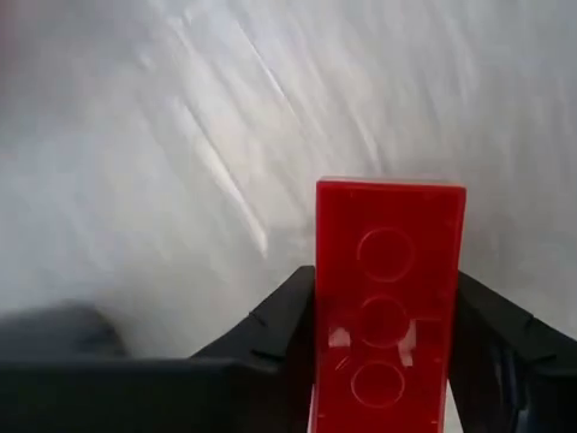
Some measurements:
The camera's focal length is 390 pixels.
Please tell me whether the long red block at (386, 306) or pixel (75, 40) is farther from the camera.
Pixel (75, 40)
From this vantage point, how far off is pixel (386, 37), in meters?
0.131 meters
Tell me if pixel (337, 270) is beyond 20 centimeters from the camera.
No
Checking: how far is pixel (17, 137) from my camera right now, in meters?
0.169 meters
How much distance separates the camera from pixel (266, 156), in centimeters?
14.4 centimeters
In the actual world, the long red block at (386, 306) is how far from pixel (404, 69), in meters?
0.087 meters
